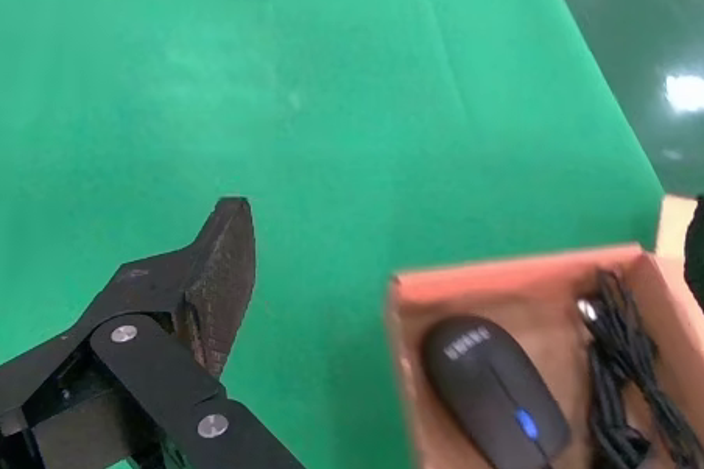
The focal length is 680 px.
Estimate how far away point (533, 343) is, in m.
0.44
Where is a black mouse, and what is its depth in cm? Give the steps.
Position in the image: (483, 377)
Edges: (444, 319), (544, 464)
Span in the image = √((544 - 444)² + (464 - 319)²) = 176 px
True span ≈ 9.6 cm
Distance = focal length × true span / span in the image = 680 × 9.6 / 176 = 37.1 cm
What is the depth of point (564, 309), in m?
0.46
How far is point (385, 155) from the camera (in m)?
0.53
